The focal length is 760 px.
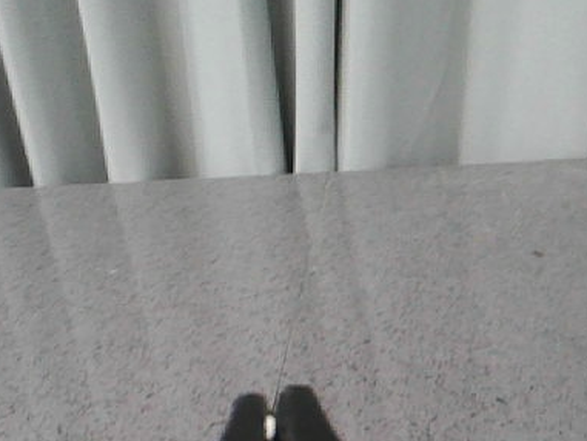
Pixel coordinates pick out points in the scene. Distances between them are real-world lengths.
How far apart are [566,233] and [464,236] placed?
74mm

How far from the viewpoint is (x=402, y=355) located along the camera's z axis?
45.9 centimetres

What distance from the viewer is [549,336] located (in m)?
0.463

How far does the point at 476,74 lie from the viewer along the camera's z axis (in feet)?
2.362

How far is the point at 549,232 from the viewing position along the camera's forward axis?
590 millimetres

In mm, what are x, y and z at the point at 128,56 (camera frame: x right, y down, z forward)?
(-163, -162, 749)

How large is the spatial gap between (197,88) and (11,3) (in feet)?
0.651

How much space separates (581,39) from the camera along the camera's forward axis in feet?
2.217

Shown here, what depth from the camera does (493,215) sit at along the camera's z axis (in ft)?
2.053

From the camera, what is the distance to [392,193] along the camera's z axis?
2.267 ft

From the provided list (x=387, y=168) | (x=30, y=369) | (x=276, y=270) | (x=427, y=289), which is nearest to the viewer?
(x=30, y=369)

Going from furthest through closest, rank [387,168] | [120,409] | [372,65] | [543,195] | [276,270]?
[387,168] > [372,65] > [543,195] > [276,270] > [120,409]

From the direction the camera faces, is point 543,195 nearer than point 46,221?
Yes

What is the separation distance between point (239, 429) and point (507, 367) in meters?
0.368

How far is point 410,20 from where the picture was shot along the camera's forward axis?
695 mm

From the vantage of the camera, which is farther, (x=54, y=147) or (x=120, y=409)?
(x=54, y=147)

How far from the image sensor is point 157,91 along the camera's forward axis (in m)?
0.775

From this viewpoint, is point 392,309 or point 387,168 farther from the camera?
point 387,168

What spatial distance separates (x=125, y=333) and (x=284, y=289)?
4.59 inches

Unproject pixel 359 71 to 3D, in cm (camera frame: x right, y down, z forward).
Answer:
(6.1, -13.7, 70.8)

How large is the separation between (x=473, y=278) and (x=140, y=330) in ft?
0.769

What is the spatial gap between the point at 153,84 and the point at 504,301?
43.2cm

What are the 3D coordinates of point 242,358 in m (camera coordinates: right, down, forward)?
(-0.032, 0.086, 0.471)
